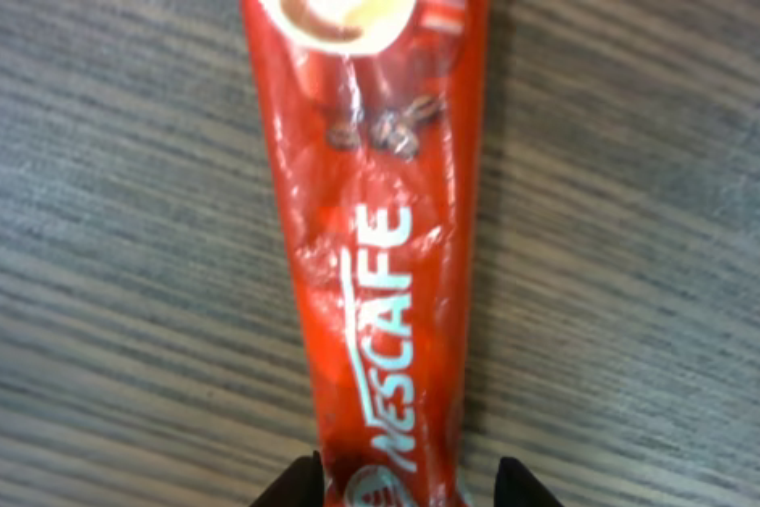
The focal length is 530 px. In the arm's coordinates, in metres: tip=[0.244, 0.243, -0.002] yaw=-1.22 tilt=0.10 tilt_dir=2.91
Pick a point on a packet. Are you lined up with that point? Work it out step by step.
Packet: at (368, 65)
Where the gripper would land: (406, 482)
Error right in the picture ≈ -0.004 m
Error up in the picture ≈ 0.071 m
Picture right, in the arm's axes = (cos(yaw), sin(yaw)) = (cos(-1.22), sin(-1.22)) = (0.344, -0.939)
Picture up, in the arm's axes = (-sin(yaw), cos(yaw)) = (0.939, 0.344)
Move = error right × picture right + error up × picture up = -0.004 × (0.344, -0.939) + 0.071 × (0.939, 0.344) = (0.065, 0.028) m
Target = tip + move = (0.244, 0.243) + (0.065, 0.028) = (0.309, 0.271) m
Length of the move = √(0.065² + 0.028²) = 0.071 m
Lined up (within 0.02 m)? 0.071 ≥ 0.02, so no
